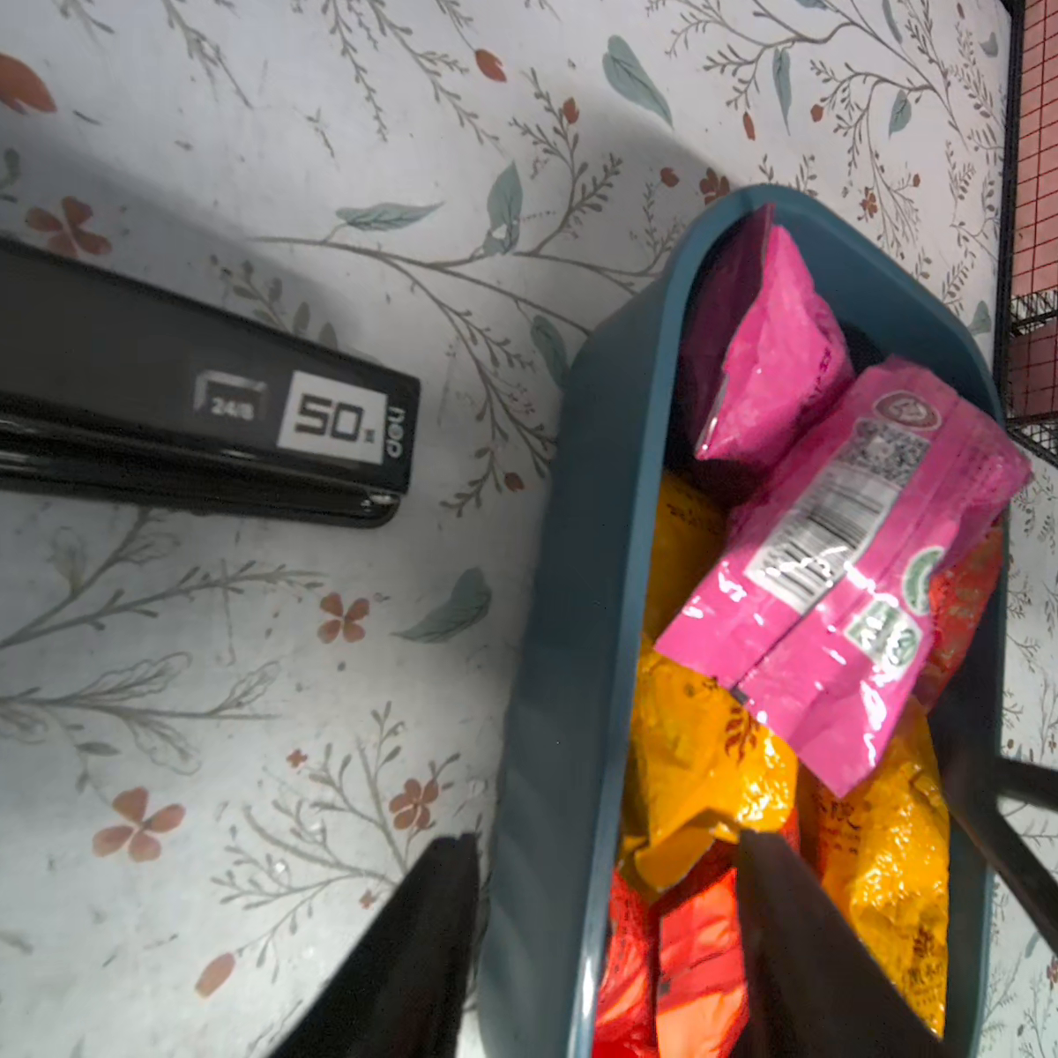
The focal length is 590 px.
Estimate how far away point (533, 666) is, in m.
0.160
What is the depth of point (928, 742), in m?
0.189
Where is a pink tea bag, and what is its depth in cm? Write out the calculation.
Location: (855, 479)
Opposite edges: (686, 667), (946, 386)
Size in the image = sqrt((946 - 686)^2 + (667 - 386)^2) = 383 px
Real size: about 9.3 cm
Distance from the camera = focal length * real size / size in the image = 590 * 9.3 / 383 = 14.3 cm
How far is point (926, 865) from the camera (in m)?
0.181
